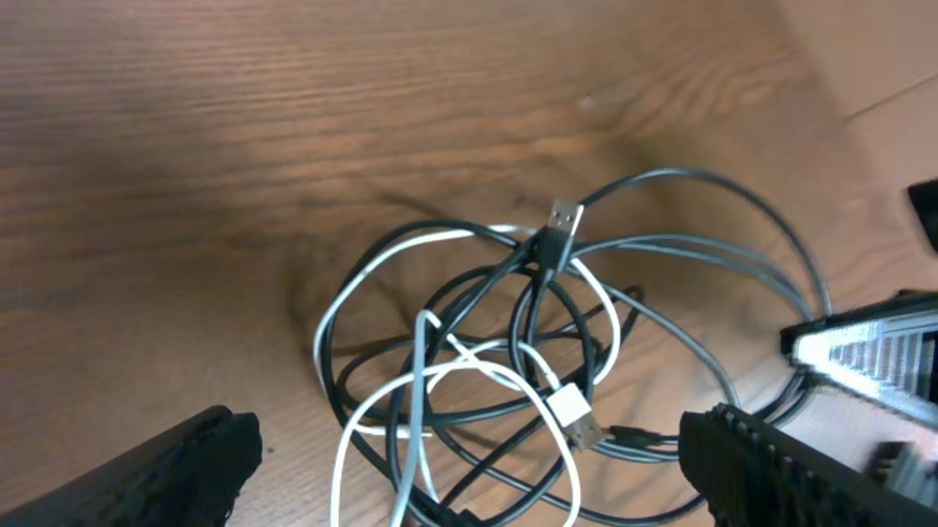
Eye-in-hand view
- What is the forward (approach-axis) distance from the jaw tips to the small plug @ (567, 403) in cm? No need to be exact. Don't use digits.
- Ten centimetres
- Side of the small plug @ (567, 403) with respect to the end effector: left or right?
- Right
